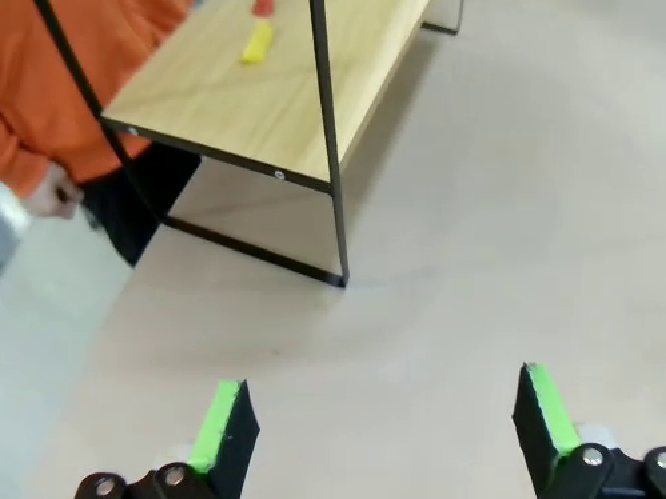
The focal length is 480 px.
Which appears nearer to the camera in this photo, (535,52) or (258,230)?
(258,230)

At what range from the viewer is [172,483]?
92 millimetres

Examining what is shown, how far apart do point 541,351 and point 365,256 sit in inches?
7.33

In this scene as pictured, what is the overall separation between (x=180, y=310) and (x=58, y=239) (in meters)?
1.319

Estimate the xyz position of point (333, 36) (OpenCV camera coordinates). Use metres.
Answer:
(-0.001, -0.173, 0.368)

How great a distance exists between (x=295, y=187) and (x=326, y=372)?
19.6 centimetres

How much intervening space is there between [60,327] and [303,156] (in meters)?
1.362

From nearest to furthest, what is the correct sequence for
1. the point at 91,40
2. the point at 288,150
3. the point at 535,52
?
the point at 288,150 → the point at 91,40 → the point at 535,52

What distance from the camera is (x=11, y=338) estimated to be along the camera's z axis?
1.331 meters

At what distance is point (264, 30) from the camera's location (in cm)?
37.0

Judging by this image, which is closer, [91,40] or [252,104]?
[252,104]

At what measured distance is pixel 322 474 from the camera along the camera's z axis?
1.189 feet

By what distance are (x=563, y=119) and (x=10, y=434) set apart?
162.2 centimetres

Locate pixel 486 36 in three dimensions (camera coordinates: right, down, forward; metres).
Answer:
(0.211, -0.295, 0.602)

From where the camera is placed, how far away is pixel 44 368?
1281 mm

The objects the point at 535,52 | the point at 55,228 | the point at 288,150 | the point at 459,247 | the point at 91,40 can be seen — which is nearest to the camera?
the point at 288,150

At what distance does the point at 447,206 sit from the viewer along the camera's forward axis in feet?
1.563

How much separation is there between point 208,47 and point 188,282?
217 mm

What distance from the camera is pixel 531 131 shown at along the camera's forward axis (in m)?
0.519

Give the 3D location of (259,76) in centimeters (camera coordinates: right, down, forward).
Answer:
(-5.6, -13.1, 34.9)

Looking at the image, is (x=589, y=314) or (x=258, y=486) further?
(x=589, y=314)

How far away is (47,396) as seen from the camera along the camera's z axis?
1240 mm

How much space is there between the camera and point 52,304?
54.17 inches
